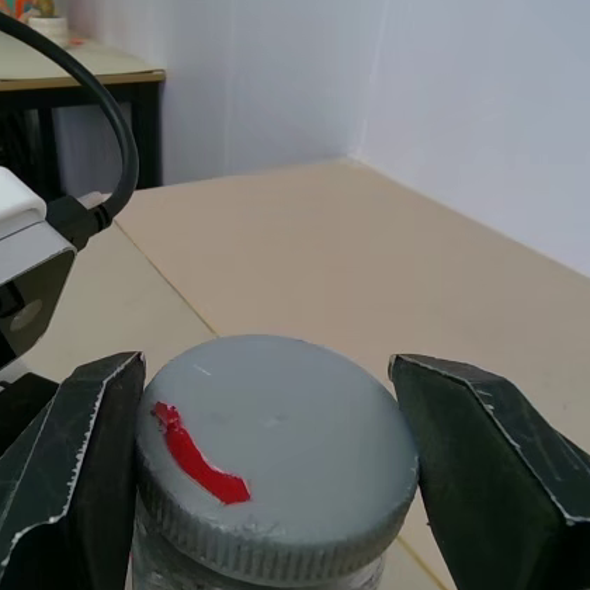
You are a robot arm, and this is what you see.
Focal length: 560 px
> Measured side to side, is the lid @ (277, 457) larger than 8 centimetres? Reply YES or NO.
NO
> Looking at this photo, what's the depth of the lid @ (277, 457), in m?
Roughly 0.084 metres.
